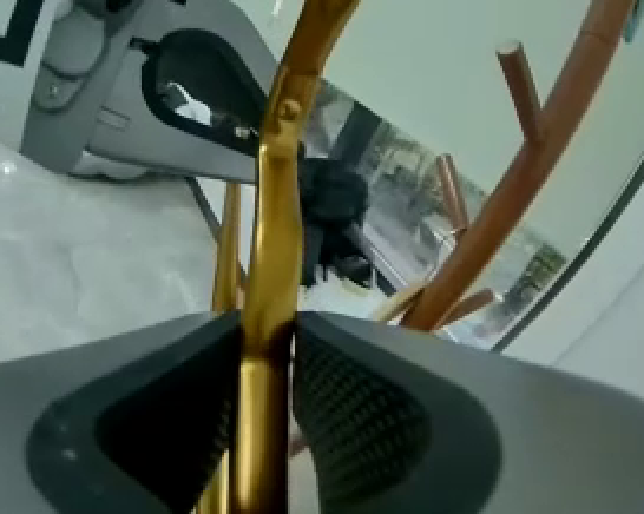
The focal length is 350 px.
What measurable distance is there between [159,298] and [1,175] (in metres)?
1.007

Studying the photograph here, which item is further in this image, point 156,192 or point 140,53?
point 156,192

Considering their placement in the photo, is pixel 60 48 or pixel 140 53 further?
pixel 140 53

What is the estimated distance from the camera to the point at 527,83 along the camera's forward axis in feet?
0.685

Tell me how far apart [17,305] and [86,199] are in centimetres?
67.8

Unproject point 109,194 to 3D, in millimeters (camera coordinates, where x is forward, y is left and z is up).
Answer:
(1589, 1065, 265)

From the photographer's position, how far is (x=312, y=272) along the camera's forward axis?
1201mm

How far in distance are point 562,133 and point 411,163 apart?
1.123m

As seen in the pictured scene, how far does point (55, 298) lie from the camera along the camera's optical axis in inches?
43.13

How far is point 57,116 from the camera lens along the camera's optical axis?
0.342 ft

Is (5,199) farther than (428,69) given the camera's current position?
Yes

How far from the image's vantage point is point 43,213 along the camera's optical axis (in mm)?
1288

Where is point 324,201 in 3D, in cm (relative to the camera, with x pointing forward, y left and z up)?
(121.2, -1.0, 18.5)

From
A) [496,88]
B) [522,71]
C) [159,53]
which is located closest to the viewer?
[159,53]

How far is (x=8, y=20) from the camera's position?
0.218 feet

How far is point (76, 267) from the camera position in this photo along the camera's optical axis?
1.225 meters

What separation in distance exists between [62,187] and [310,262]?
1.282 metres

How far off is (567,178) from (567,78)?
765 millimetres

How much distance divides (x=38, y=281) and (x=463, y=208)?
1.385 meters

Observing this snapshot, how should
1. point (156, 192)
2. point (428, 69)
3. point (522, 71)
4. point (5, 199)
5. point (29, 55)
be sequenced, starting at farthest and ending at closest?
point (156, 192)
point (5, 199)
point (428, 69)
point (522, 71)
point (29, 55)

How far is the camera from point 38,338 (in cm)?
97.7

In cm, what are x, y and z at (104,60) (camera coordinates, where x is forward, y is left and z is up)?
(10.7, 8.4, 7.2)

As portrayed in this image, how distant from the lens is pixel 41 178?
1.413 metres
